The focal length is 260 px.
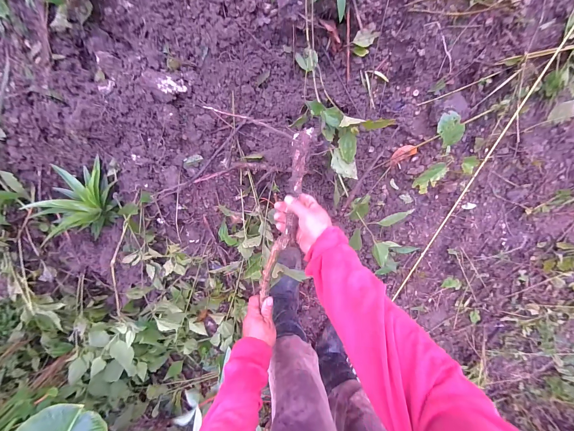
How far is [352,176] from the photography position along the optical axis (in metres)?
0.578

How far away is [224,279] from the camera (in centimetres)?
93.1

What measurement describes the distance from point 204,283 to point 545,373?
62.78 inches

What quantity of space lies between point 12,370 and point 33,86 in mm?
922

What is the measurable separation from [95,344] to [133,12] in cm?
102.7

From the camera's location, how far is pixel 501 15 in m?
0.613

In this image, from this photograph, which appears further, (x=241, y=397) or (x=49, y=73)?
(x=49, y=73)

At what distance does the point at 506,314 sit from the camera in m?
1.034

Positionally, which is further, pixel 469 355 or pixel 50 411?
pixel 469 355

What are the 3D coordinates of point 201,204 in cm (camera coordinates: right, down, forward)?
(-27.4, -3.6, 83.6)

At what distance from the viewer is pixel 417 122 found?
743 mm

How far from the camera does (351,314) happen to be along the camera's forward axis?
361 millimetres

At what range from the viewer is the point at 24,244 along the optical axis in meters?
0.829

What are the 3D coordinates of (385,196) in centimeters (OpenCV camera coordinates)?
(32.1, -6.0, 84.9)

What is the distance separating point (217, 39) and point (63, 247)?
0.818 meters

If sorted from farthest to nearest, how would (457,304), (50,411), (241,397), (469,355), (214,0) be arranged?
(469,355), (457,304), (50,411), (214,0), (241,397)

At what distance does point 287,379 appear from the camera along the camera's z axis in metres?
0.526

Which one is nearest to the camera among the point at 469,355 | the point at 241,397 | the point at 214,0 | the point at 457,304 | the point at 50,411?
the point at 241,397

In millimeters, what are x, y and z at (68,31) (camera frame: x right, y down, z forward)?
(-531, -447, 634)

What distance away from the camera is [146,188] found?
2.510 feet

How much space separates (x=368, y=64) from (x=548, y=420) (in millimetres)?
1751

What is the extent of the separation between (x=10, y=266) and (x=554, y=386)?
225.4 cm

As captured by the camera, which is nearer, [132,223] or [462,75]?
[462,75]
